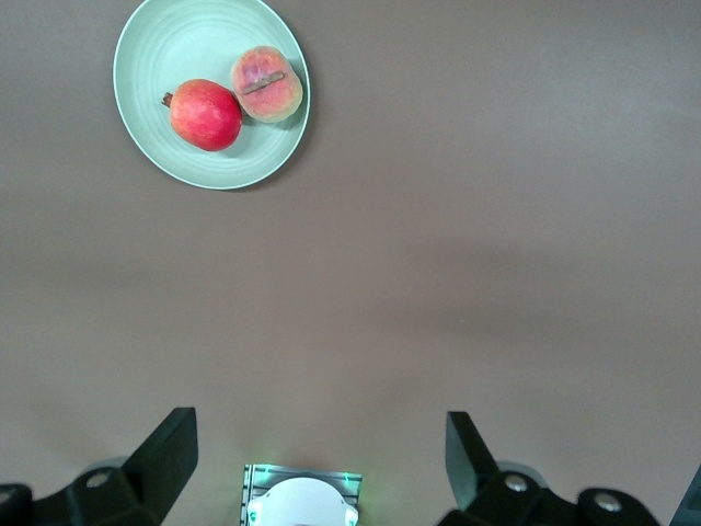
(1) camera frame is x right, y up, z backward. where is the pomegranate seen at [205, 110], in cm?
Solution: (-15.7, 16.4, -44.6)
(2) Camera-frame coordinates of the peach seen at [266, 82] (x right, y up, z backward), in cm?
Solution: (-9.2, 19.4, -45.0)
